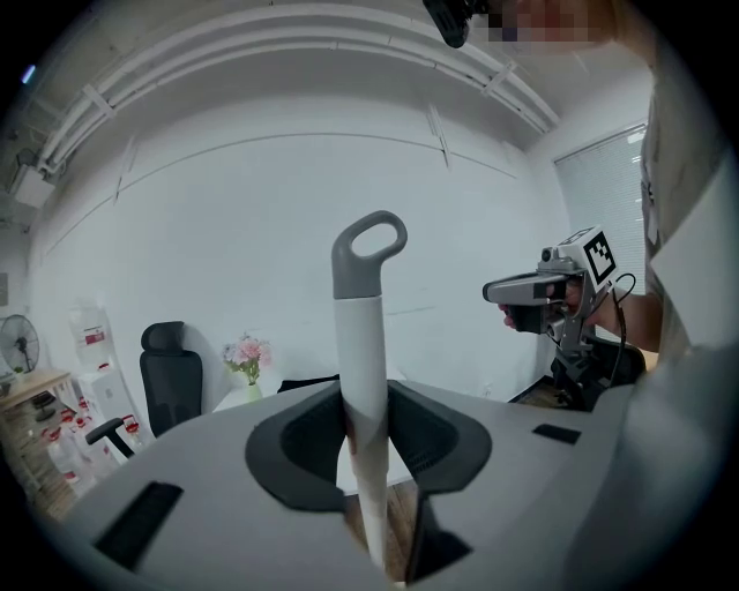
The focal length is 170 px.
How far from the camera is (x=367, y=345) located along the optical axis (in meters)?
0.082

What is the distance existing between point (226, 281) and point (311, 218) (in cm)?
52.0

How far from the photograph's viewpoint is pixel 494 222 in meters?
1.059

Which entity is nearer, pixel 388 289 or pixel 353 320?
pixel 353 320

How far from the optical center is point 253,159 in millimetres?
699

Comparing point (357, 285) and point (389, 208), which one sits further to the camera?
point (389, 208)

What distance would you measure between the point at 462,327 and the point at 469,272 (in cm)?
35.0

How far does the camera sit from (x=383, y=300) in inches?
35.25

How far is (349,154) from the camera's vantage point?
81.5cm

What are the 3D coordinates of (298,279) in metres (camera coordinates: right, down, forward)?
(-0.329, -0.075, 0.798)

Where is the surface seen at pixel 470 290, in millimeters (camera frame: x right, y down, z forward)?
(663, -34, 1020)

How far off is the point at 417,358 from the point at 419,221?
0.791 meters

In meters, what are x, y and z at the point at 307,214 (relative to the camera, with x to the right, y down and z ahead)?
(-0.293, -0.403, 0.788)

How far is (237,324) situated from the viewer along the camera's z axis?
0.738m

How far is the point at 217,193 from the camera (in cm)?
66.9

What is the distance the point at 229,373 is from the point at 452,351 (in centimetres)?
129.7

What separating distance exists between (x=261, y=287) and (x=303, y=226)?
1.175 feet

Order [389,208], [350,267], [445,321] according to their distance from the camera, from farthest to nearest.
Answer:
[445,321] → [389,208] → [350,267]

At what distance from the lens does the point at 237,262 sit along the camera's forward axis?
0.725 meters

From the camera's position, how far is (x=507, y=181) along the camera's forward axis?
1.101 m

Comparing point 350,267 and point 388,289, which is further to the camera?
point 388,289

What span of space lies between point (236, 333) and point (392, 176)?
1.188m

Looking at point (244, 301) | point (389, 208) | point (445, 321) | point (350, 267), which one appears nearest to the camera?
point (350, 267)
